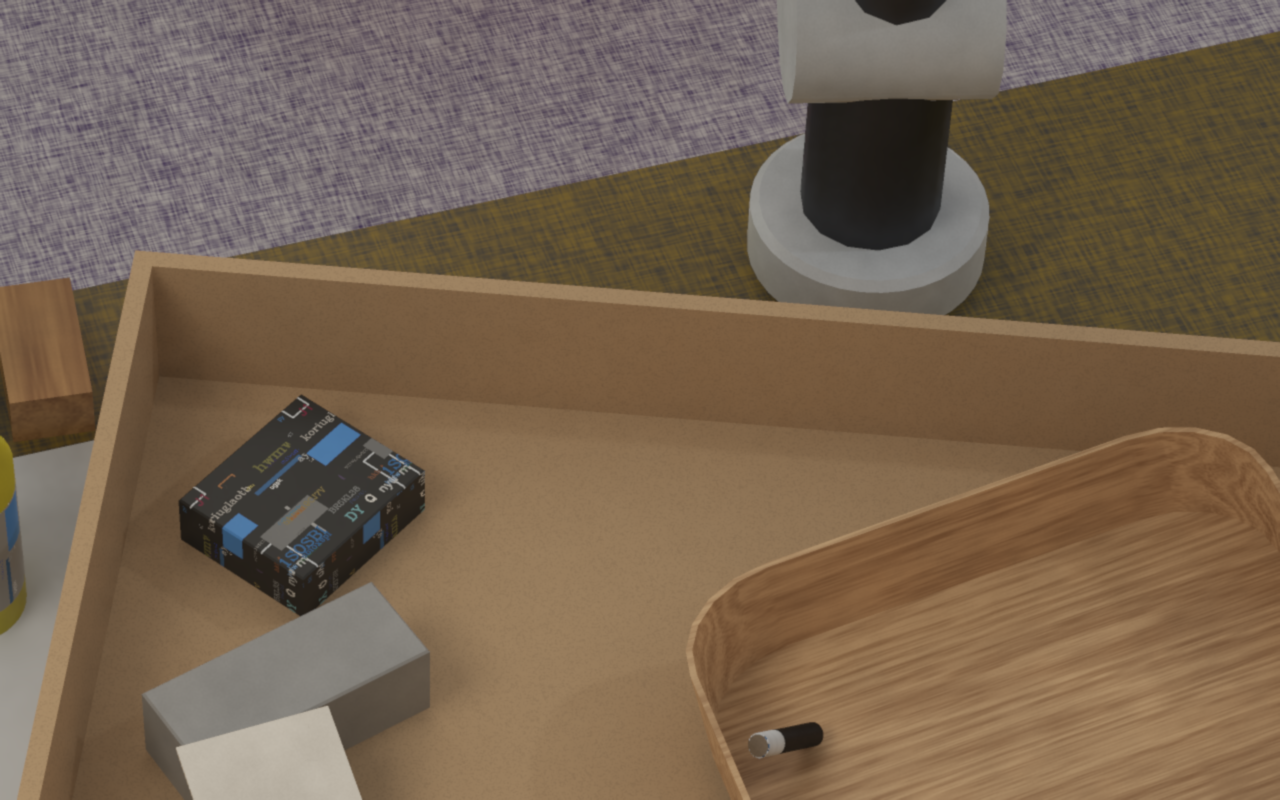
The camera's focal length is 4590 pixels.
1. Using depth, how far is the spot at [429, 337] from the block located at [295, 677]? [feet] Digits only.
0.7
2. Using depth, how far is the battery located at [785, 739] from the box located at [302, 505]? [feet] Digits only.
0.8
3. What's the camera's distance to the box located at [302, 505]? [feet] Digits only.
6.6
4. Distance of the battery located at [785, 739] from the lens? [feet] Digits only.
6.2
